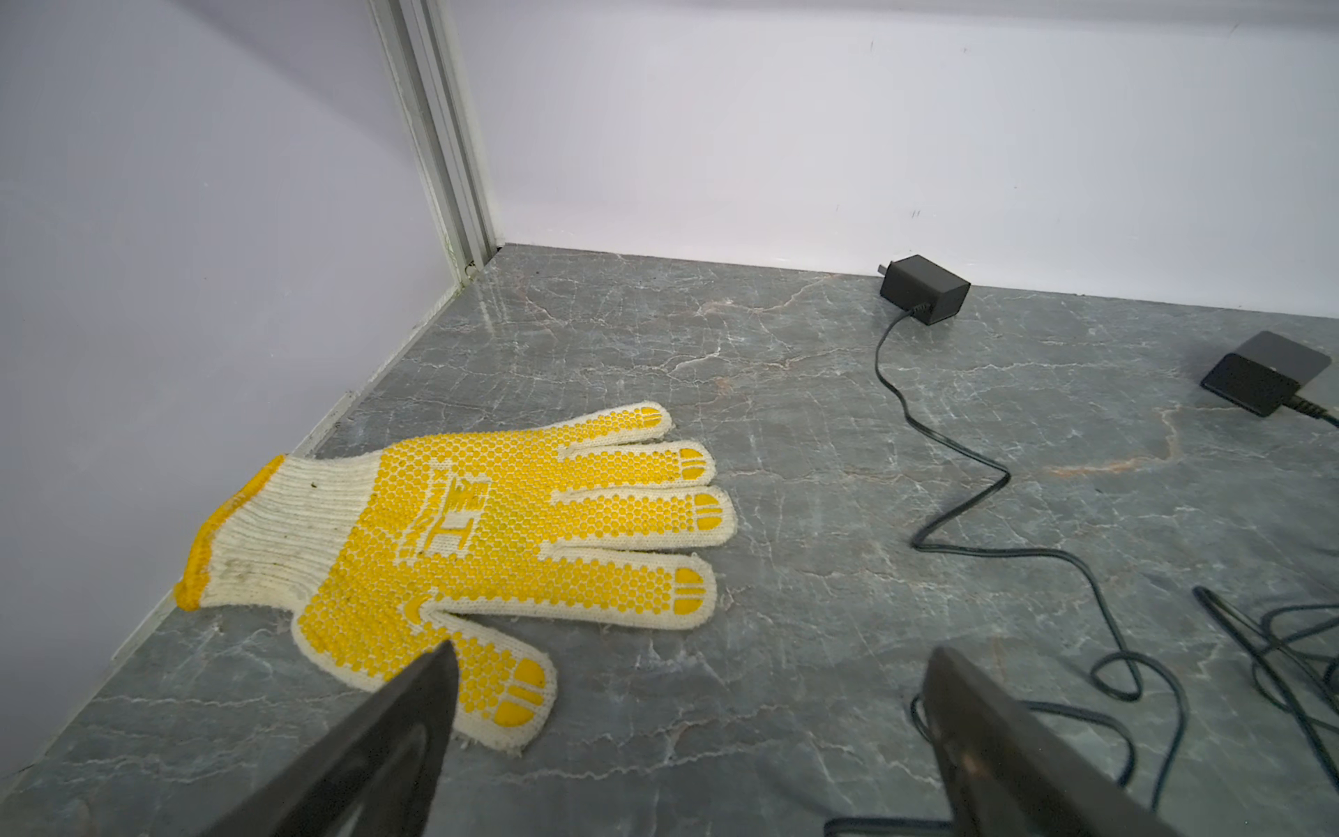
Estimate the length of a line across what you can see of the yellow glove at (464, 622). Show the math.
Real size ≈ 13.6 cm
Edge pixels: (437, 435), (482, 743)
Size in pixels = √((482 - 437)² + (743 - 435)²) = 311 px
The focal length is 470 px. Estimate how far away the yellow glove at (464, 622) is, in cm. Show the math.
Distance = focal length × real size / size in pixels = 470 × 13.6 / 311 = 20.6 cm
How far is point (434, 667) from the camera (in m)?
0.09
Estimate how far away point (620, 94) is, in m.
0.37
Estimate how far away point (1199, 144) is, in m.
0.34
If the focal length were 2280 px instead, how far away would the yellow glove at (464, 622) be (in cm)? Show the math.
Distance = focal length × real size / size in pixels = 2280 × 13.6 / 311 = 99.7 cm
